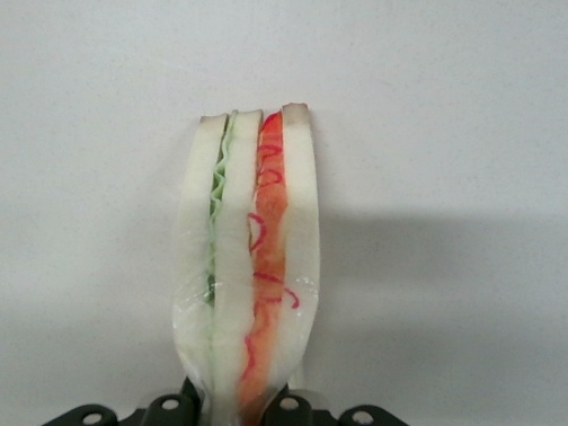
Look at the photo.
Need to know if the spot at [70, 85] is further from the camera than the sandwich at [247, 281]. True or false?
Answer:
True
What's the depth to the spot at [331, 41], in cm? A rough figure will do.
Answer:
Approx. 19 cm
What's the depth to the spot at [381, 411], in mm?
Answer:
Approx. 110 mm
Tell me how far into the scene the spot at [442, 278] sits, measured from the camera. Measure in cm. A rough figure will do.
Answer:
Approx. 21 cm
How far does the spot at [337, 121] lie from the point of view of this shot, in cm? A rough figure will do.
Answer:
Approx. 19 cm
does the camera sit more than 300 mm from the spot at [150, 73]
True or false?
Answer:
False
